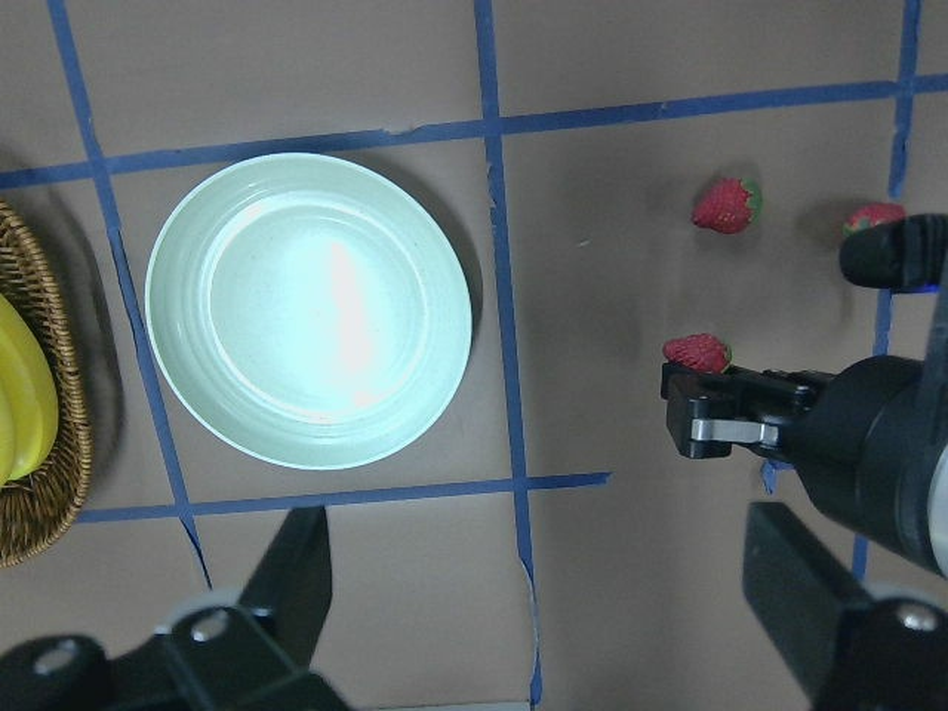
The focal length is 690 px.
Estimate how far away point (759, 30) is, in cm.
38.7
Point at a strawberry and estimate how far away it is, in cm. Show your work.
Position in the image: (732, 203)
Endpoints: (708, 227), (753, 182)
Span in the image = √((753 - 708)² + (227 - 182)²) = 64 px
Actual span ≈ 3.4 cm
Depth = focal length × actual span / span in the image = 690 × 3.4 / 64 = 36.7 cm
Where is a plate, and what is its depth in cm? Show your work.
Position in the image: (307, 302)
Endpoints: (145, 311), (470, 311)
Span in the image = 470 - 145 = 325 px
Actual span ≈ 19.7 cm
Depth = focal length × actual span / span in the image = 690 × 19.7 / 325 = 41.8 cm
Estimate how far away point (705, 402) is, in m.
0.32
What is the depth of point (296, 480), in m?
0.48
